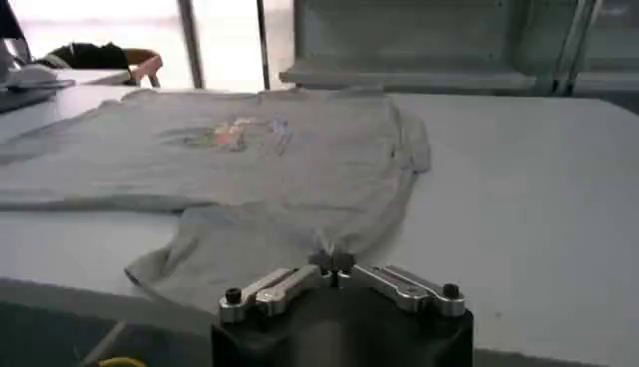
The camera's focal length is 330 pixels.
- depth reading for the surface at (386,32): 145 centimetres.
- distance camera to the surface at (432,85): 116 centimetres.
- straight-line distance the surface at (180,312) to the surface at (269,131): 35 centimetres.
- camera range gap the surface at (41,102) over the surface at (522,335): 54 centimetres.
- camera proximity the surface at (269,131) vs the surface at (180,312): The surface at (180,312).
